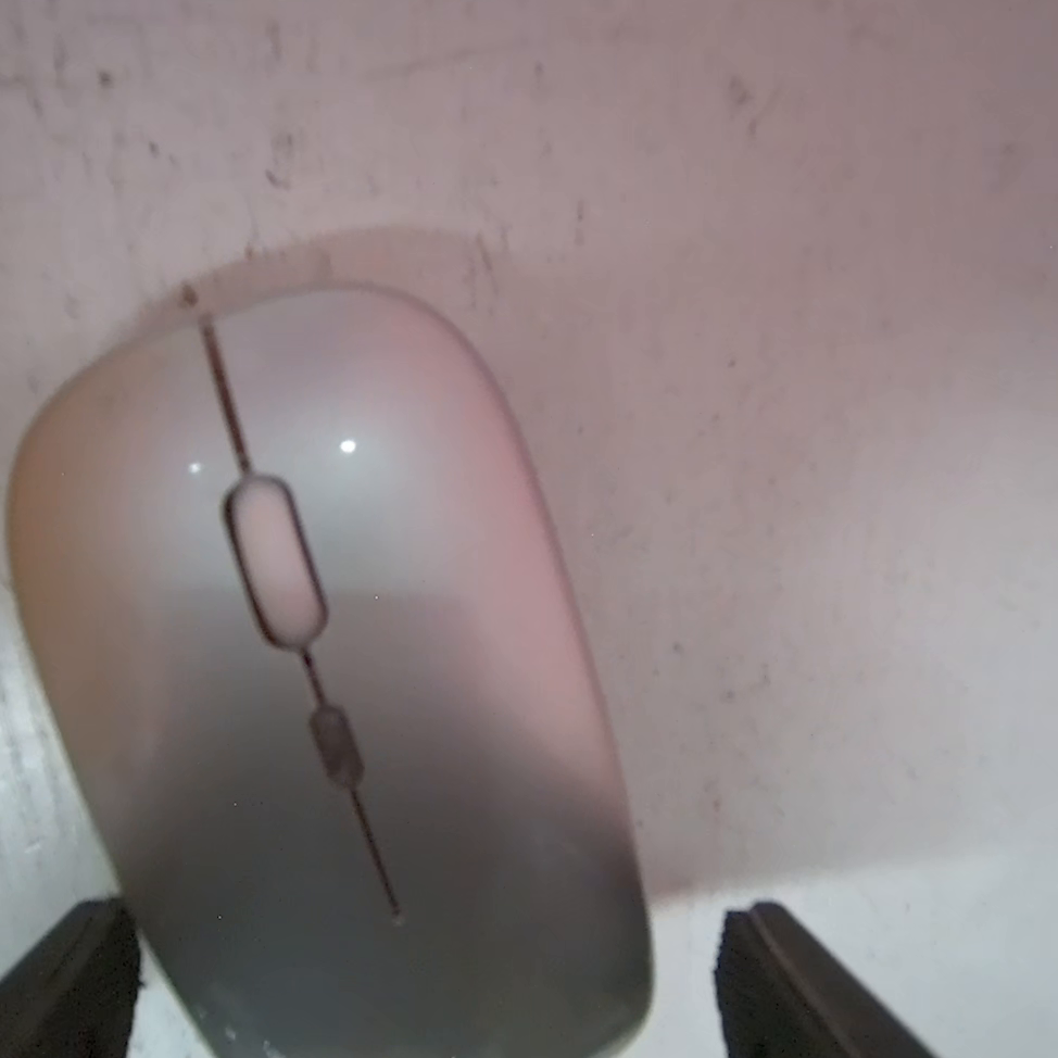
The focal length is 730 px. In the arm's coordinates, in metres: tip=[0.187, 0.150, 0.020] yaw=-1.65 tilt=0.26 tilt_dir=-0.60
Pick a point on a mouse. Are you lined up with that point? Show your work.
Mouse: pixel (206, 493)
Where the gripper would land: (451, 948)
Offset right in the picture: about -0.027 m
Offset up in the picture: about 0.057 m
Picture right, in the arm's axes = (cos(yaw), sin(yaw)) = (cos(-1.65), sin(-1.65)) = (-0.079, -0.997)
Picture up, in the arm's axes = (-sin(yaw), cos(yaw)) = (0.997, -0.079)
Move = offset right * picture right + offset up * picture up = -0.027 * (-0.079, -0.997) + 0.057 * (0.997, -0.079) = (0.059, 0.022) m
New position = tip + move = (0.187, 0.150) + (0.059, 0.022) = (0.246, 0.172) m
Length of the move = sqrt(0.059^2 + 0.022^2) = 0.063 m
Lined up (within 0.02 m)? 0.063 >= 0.02, so no
